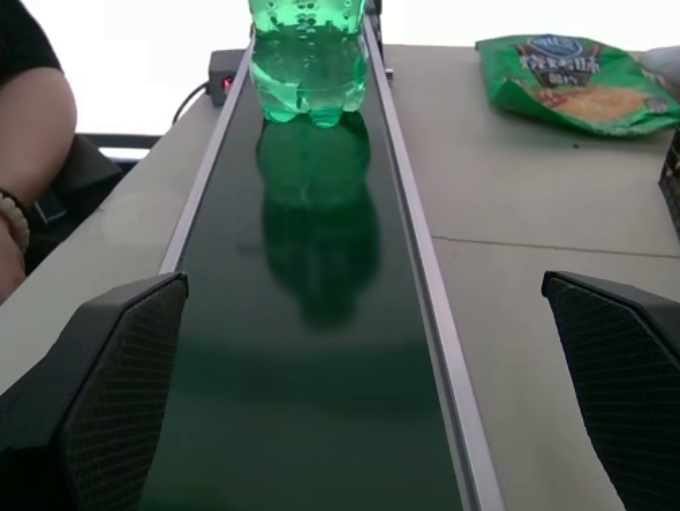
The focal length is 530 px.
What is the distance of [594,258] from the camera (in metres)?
0.300

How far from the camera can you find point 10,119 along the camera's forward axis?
1.656 ft

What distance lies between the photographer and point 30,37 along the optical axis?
1.850 ft

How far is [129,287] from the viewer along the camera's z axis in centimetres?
8.8

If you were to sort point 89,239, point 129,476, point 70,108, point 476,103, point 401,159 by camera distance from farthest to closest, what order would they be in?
point 70,108, point 476,103, point 89,239, point 401,159, point 129,476

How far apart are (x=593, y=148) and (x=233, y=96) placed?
0.266 m

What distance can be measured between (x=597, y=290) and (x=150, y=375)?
0.237ft

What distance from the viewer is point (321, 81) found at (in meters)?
0.272

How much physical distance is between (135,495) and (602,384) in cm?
7.2

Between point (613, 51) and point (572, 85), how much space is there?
75mm

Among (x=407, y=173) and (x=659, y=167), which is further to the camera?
(x=659, y=167)

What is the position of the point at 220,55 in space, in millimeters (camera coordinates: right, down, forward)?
(-116, -192, 501)

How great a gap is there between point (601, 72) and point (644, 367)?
1.527ft

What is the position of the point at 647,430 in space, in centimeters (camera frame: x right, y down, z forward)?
(4.1, 2.4, 7.4)

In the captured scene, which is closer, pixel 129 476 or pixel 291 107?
pixel 129 476

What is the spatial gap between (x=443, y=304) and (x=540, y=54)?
401 mm

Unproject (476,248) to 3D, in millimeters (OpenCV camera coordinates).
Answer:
(77, -4, 307)

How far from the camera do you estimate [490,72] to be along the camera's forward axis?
1.541ft

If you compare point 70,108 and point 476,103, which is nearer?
point 476,103

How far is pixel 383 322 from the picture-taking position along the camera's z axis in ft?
0.540

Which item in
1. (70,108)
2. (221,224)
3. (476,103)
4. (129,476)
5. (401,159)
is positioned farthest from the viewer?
(70,108)

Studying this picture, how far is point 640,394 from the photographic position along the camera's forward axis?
0.075 metres

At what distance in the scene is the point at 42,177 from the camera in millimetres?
482
